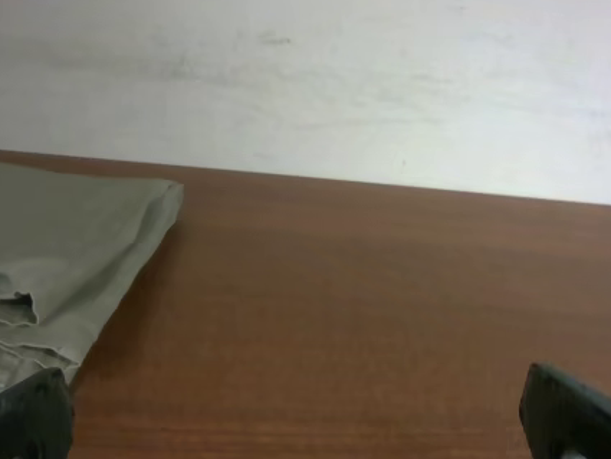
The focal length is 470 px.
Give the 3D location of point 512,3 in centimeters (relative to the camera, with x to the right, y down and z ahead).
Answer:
(23.8, -26.0, 53.4)

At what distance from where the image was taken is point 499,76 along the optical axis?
57.5 cm

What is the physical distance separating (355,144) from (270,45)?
164mm

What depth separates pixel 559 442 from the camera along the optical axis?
83 millimetres

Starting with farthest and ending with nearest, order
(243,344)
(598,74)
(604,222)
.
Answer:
(604,222), (598,74), (243,344)

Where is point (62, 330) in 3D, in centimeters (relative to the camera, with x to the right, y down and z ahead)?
(-15.3, 6.4, 29.2)

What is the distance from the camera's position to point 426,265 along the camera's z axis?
476 mm

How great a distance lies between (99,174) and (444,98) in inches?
17.48

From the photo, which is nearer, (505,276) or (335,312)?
(335,312)

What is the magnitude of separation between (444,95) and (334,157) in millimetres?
160

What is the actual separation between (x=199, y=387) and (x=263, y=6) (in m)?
0.43

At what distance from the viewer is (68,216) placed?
0.41 metres

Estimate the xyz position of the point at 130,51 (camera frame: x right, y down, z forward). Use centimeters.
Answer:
(-21.2, -21.5, 55.8)

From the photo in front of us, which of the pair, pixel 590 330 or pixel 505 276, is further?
pixel 505 276

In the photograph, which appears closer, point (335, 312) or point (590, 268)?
point (335, 312)

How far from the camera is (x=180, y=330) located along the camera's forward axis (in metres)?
0.36

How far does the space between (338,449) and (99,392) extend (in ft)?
0.52

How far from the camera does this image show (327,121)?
0.60 metres

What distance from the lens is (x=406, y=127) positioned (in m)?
0.61

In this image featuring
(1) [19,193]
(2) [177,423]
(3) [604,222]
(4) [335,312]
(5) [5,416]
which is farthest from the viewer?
(3) [604,222]

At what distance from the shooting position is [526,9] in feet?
1.76

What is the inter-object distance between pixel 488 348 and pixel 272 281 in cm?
19.0

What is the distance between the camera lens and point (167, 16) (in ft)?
1.77
